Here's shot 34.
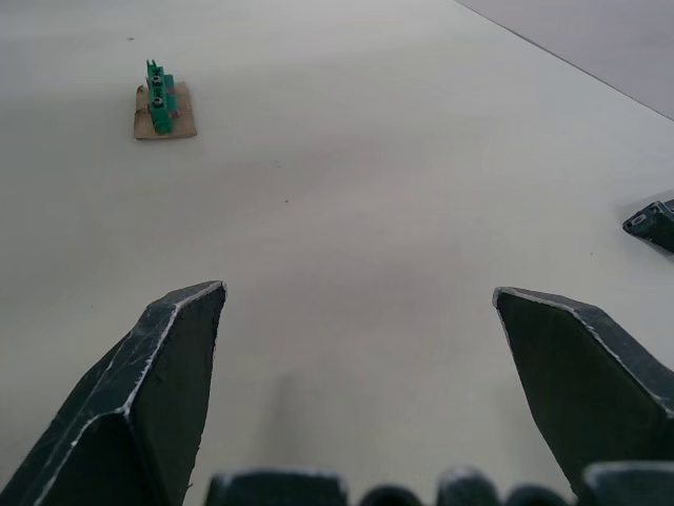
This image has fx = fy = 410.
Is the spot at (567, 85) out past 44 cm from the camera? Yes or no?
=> No
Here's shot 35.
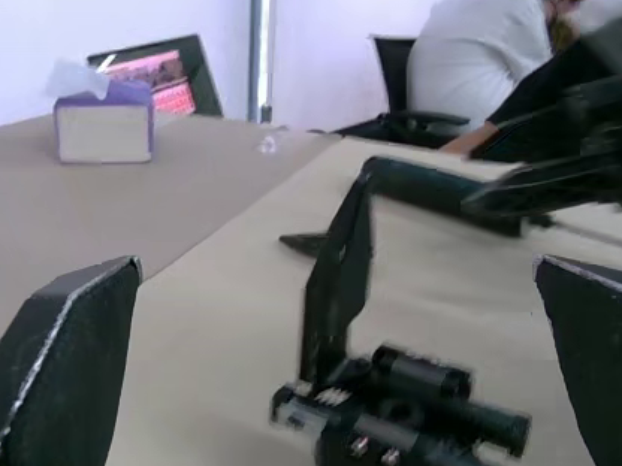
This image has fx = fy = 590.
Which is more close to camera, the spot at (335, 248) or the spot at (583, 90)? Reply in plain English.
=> That would be the spot at (335, 248).
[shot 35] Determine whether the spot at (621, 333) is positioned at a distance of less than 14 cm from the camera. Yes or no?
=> Yes
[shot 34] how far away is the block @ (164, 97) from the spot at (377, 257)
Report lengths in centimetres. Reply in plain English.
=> I get 14.2 cm.
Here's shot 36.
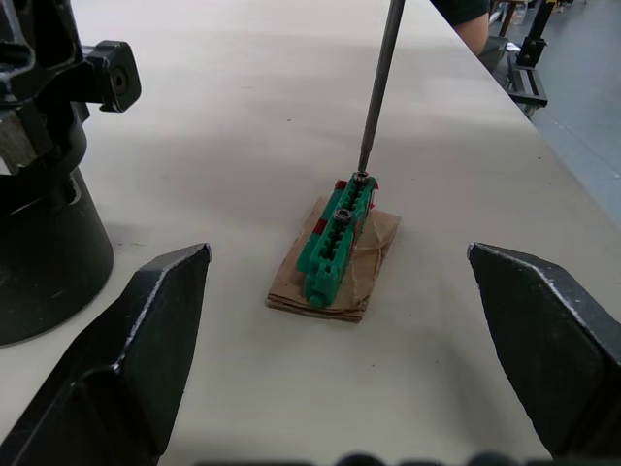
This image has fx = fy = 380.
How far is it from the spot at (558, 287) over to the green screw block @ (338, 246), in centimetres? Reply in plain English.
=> 5.3 cm
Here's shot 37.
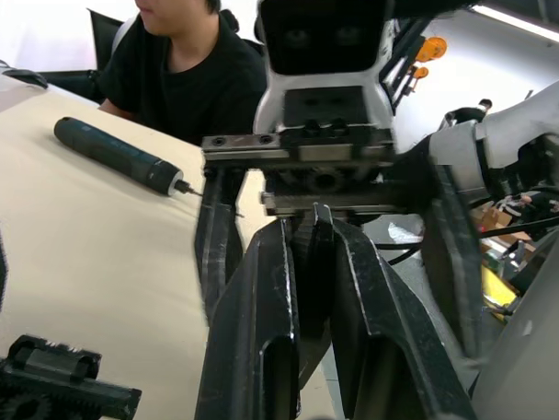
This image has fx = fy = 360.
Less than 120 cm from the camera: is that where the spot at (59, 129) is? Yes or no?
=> Yes
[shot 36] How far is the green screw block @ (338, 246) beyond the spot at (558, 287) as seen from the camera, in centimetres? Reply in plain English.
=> Roughly 3.7 cm farther from the camera.
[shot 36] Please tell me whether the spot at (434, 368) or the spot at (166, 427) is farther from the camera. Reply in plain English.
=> The farther one is the spot at (434, 368).
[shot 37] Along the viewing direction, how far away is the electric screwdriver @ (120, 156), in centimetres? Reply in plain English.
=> Depth: 46.0 cm.
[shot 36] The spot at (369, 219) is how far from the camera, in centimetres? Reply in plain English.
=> Around 13.1 cm.
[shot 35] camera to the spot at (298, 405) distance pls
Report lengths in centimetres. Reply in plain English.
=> 20.0 cm.
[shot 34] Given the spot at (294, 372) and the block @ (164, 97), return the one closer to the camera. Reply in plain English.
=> The spot at (294, 372) is nearer the lens.
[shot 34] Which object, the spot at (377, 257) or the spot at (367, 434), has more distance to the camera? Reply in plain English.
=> The spot at (377, 257), it's more distant.
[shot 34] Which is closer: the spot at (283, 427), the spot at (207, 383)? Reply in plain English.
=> It's the spot at (207, 383).
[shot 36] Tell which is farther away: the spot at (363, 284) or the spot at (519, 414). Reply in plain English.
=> Probably the spot at (363, 284).
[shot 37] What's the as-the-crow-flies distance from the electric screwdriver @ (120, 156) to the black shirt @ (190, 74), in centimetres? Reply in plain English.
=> About 44.8 cm.
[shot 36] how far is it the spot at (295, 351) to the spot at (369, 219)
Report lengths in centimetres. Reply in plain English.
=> Looks like 5.3 cm.
